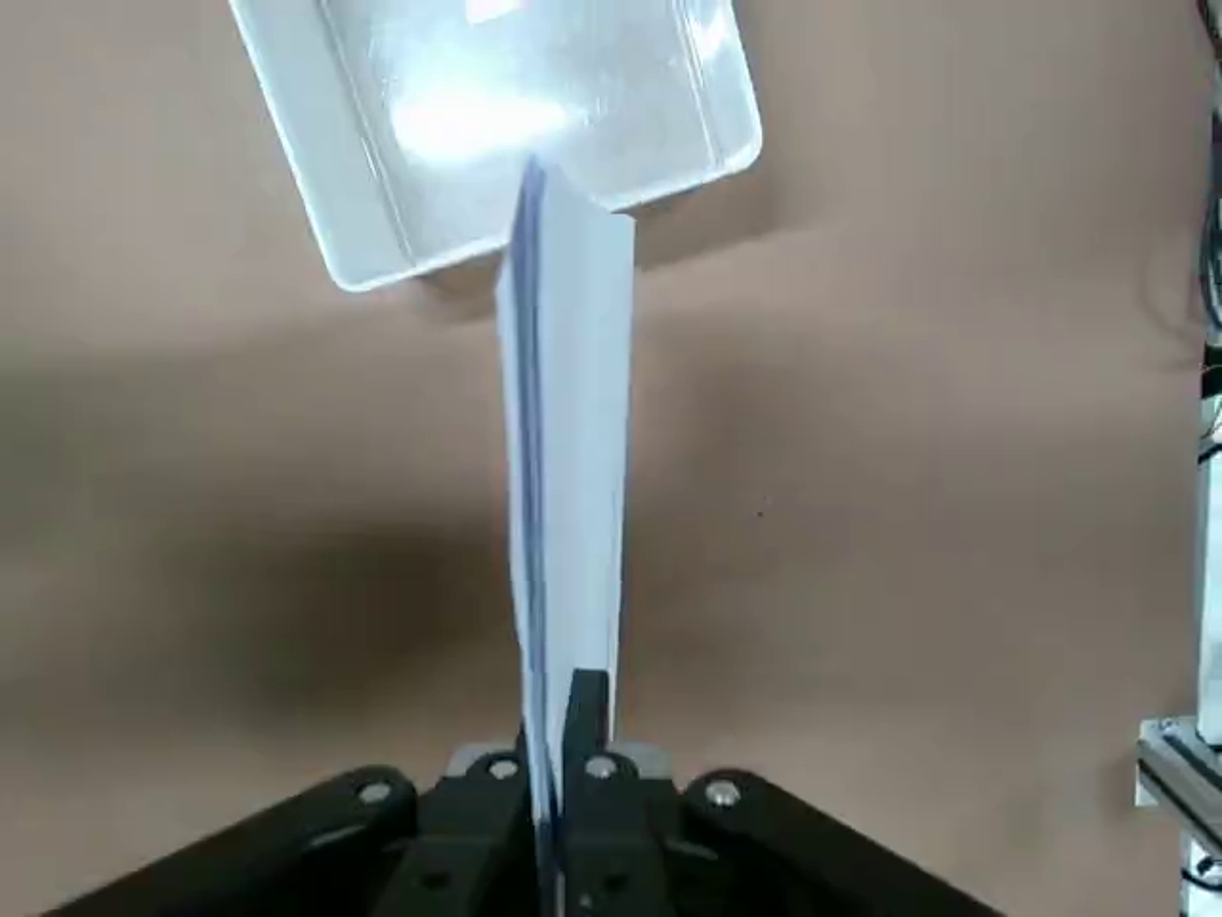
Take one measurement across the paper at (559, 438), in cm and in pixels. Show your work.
True size ≈ 12.2 cm
Edges: (546, 860), (568, 184)
Size in pixels = √((568 - 546)² + (860 - 184)²) = 676 px
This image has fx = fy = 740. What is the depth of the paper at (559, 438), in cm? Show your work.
Depth = focal length × true size / size in pixels = 740 × 12.2 / 676 = 13.4 cm
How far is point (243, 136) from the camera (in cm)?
48.0
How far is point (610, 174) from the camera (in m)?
0.474
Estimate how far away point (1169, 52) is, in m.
0.442
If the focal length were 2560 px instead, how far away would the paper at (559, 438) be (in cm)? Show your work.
Depth = focal length × true size / size in pixels = 2560 × 12.2 / 676 = 46.2 cm
